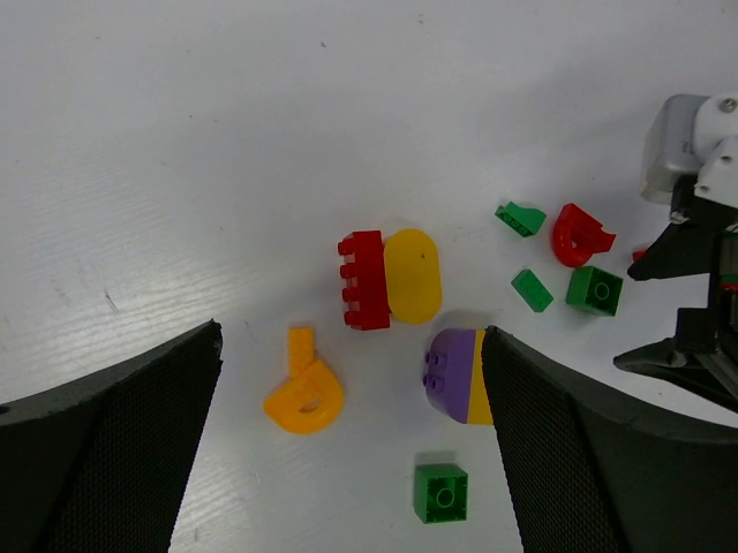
Question: which way does the green brick at 441,493 move in the image to get to the red brick at 366,280, up or down? Return JSON.
Answer: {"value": "up"}

Question: For the gripper to distance itself from the green brick at 441,493, does it need to move left or right? Return JSON.
Answer: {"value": "left"}

